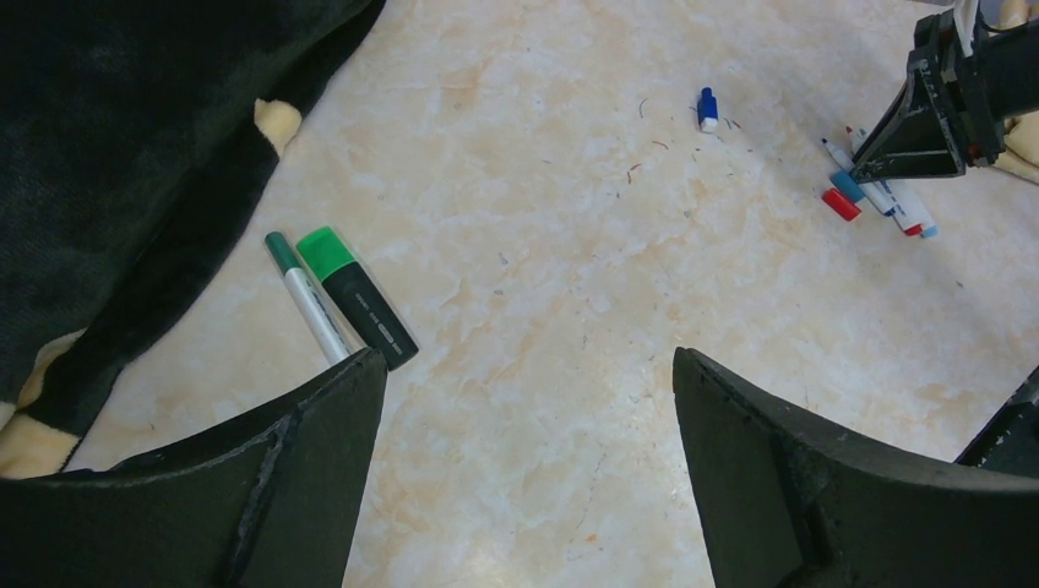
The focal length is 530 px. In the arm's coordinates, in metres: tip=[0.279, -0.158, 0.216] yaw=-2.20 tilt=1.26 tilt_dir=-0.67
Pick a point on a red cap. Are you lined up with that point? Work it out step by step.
Red cap: pixel (834, 199)
Spot straight below the gripper: (490, 444)
Error right in the picture ≈ 0.283 m
Error up in the picture ≈ 0.204 m
Picture right, in the arm's axes = (cos(yaw), sin(yaw)) = (cos(-2.20), sin(-2.20)) = (-0.589, -0.808)
Picture up, in the arm's axes = (-sin(yaw), cos(yaw)) = (0.808, -0.589)
Move = error right × picture right + error up × picture up = 0.283 × (-0.589, -0.808) + 0.204 × (0.808, -0.589) = (-0.002, -0.349) m
Target = tip + move = (0.279, -0.158) + (-0.002, -0.349) = (0.277, -0.507) m
Length of the move = √((-0.002)² + (-0.349)²) = 0.349 m
Lined up (within 0.02 m)? 0.349 ≥ 0.02, so no
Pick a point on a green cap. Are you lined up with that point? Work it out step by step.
Green cap: pixel (322, 250)
Spot straight below the gripper: (490, 444)
Error right in the picture ≈ -0.114 m
Error up in the picture ≈ 0.117 m
Picture right, in the arm's axes = (cos(yaw), sin(yaw)) = (cos(-2.20), sin(-2.20)) = (-0.589, -0.808)
Picture up, in the arm's axes = (-sin(yaw), cos(yaw)) = (0.808, -0.589)
Move = error right × picture right + error up × picture up = -0.114 × (-0.589, -0.808) + 0.117 × (0.808, -0.589) = (0.162, 0.023) m
Target = tip + move = (0.279, -0.158) + (0.162, 0.023) = (0.441, -0.135) m
Length of the move = √(0.162² + 0.023²) = 0.164 m
Lined up (within 0.02 m)? 0.164 ≥ 0.02, so no
